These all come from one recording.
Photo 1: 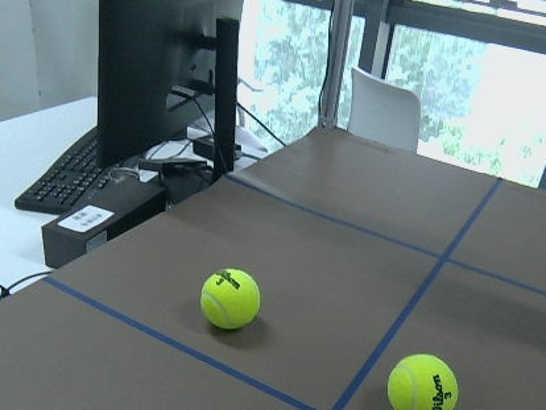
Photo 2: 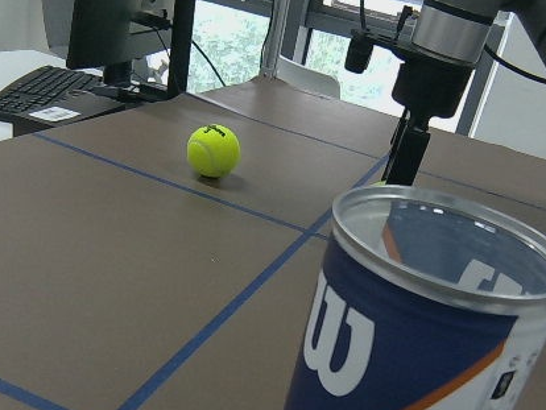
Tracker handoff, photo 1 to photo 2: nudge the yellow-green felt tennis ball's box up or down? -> up
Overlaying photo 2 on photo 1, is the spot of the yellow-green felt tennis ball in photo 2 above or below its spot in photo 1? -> above
